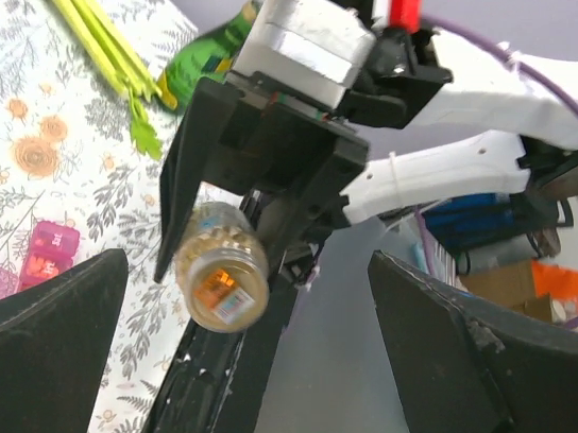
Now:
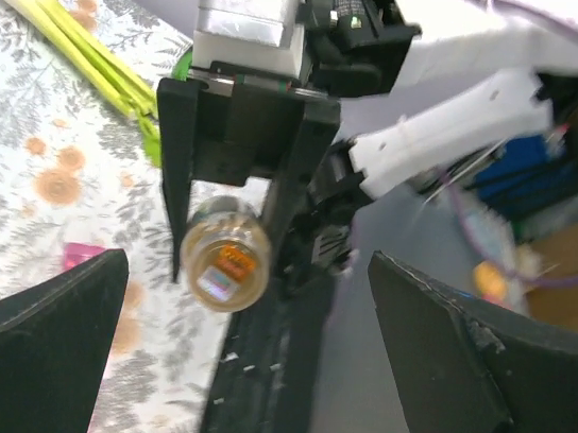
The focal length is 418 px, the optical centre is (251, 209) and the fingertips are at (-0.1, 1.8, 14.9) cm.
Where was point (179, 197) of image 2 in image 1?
[185, 201]
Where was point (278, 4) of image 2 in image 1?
[354, 44]
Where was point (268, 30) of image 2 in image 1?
[334, 65]
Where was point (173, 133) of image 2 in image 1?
[199, 135]
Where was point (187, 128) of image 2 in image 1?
[214, 133]
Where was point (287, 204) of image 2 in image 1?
[290, 230]
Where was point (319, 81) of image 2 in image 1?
[345, 105]
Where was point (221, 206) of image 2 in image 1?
[224, 217]
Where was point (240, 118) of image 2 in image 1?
[266, 134]
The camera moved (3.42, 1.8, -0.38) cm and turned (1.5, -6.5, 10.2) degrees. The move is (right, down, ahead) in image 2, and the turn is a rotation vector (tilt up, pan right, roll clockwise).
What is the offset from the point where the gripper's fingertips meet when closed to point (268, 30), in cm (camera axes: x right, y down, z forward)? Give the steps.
In image 1: (334, 65)
Lens distortion: small
With the camera's turn undone = (334, 65) rotated by (-1.5, 6.5, -10.2) degrees = (357, 57)
Parallax in x = 357 − 268 = 89 px
Pixels from centre = 357 − 251 = 106 px
Depth = (focal length × move right − pixels from centre × move ahead) ÷ parallax = (418 × 3.42 − 106 × (-0.38)) ÷ 89 = (1429.56 − (-40.28)) ÷ 89 = 1469.84 ÷ 89 = 16.5 cm
Right of the camera = (x − centre x) × depth ÷ focal length = (268 − 251) × 16.5 ÷ 418 = 0.7 cm
Down from the camera = (y − centre y) × depth ÷ focal length = (30 − 209) × 16.5 ÷ 418 = -7.1 cm
Offset = (right, down, depth) − fingertips = (0.7, -7.1, 16.5) − (-0.1, 1.8, 14.9) = (0.8, -8.9, 1.6) cm
Is that point where the fingertips would close? no
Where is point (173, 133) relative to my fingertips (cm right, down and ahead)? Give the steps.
In image 1: (199, 135)
Lens distortion: small
With the camera's turn undone = (199, 135) rotated by (-1.5, 6.5, -10.2) degrees = (235, 153)
Parallax in x = 235 − 173 = 62 px
Pixels from centre = 235 − 251 = -16 px
Depth = (focal length × move right − pixels from centre × move ahead) ÷ parallax = (418 × 3.42 − (-16) × (-0.38)) ÷ 62 = (1429.56 − 6.08) ÷ 62 = 1423.48 ÷ 62 = 23.0 cm
Right of the camera = (x − centre x) × depth ÷ focal length = (173 − 251) × 23.0 ÷ 418 = -4.3 cm
Down from the camera = (y − centre y) × depth ÷ focal length = (133 − 209) × 23.0 ÷ 418 = -4.2 cm
Offset = (right, down, depth) − fingertips = (-4.3, -4.2, 23.0) − (-0.1, 1.8, 14.9) = (-4.2, -6.0, 8.1) cm
Is that point where the fingertips would close? no
